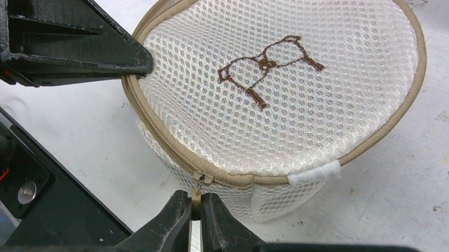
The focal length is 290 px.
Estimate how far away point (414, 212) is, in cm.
23.5
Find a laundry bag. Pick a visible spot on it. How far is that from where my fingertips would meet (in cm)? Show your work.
Where the fingertips would meet: at (195, 197), depth ≈ 14.9 cm
Laundry bag: at (280, 88), depth ≈ 15.7 cm
Ahead = object depth - fingertip depth = 15.7 - 14.9 = 0.8 cm
Right of the fingertips ≈ 4.5 cm
Down from the fingertips ≈ -5.8 cm
Total distance = √(ahead² + right² + down²) = √(0.8² + 4.5² + (-5.8)²) = 7.4 cm
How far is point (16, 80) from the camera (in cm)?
19.1
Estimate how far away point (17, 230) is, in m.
0.36
